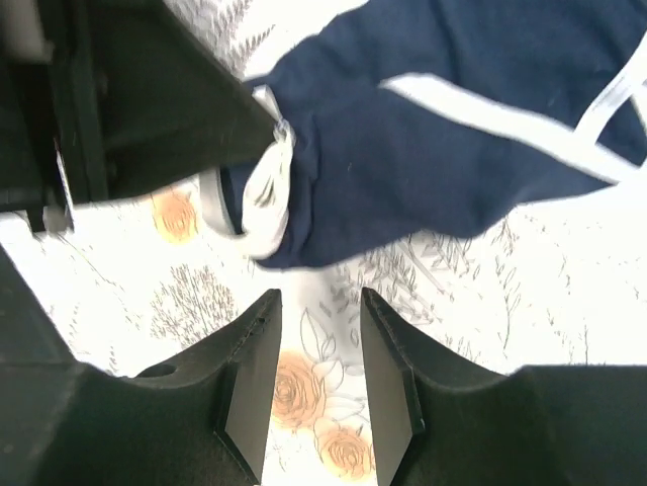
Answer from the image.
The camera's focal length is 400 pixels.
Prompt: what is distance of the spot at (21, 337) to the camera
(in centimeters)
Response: The depth is 25.6 centimeters.

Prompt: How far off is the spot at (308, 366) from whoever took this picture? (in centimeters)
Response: Approximately 19.3 centimeters.

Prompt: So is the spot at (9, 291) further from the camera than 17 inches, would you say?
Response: No

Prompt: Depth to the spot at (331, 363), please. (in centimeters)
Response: About 19.0 centimeters from the camera.

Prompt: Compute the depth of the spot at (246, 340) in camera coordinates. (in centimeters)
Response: About 9.4 centimeters from the camera.

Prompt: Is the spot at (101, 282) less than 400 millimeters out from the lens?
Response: Yes

